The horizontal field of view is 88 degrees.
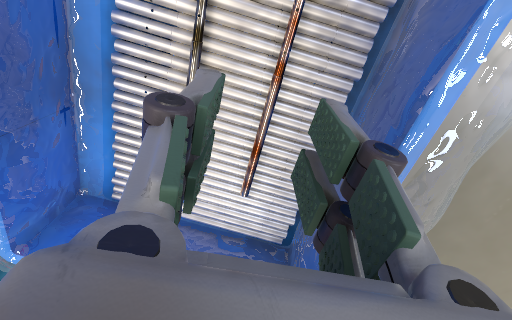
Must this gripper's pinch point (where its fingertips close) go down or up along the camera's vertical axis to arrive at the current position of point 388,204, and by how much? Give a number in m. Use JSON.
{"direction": "down", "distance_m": 0.018}

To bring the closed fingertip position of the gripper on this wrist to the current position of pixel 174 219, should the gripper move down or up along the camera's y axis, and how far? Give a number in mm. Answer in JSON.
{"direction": "down", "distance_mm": 19}

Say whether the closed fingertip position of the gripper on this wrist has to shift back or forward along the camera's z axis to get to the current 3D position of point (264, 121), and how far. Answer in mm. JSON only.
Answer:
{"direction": "forward", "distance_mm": 106}

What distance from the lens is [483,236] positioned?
1.405ft

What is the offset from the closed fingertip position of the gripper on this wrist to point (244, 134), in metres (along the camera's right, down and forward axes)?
(-0.014, -0.017, 0.124)

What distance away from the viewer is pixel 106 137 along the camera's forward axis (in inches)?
11.08

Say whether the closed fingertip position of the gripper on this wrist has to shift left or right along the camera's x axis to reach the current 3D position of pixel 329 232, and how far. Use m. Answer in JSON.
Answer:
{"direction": "right", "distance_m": 0.027}

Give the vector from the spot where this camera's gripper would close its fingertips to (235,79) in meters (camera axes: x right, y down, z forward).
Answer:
(-0.021, -0.062, 0.100)

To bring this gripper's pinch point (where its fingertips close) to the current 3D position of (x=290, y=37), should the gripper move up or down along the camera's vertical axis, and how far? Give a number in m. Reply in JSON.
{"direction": "up", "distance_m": 0.086}

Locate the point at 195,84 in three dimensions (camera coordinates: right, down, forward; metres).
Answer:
(-0.024, -0.029, 0.104)

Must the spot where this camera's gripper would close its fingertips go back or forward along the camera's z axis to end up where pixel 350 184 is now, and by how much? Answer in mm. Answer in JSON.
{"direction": "back", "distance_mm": 32}

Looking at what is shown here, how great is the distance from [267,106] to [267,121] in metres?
0.014

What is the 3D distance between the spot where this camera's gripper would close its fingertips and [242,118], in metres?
0.122

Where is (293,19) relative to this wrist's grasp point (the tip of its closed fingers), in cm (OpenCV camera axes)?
(2.4, -9.6, 6.7)

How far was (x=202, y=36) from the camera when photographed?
21.0 cm

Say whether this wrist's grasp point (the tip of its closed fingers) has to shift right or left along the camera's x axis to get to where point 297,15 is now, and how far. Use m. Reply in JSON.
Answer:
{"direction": "right", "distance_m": 0.027}

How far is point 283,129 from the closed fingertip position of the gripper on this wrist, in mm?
123

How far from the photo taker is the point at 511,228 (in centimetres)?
41.6

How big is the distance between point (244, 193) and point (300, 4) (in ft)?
0.569
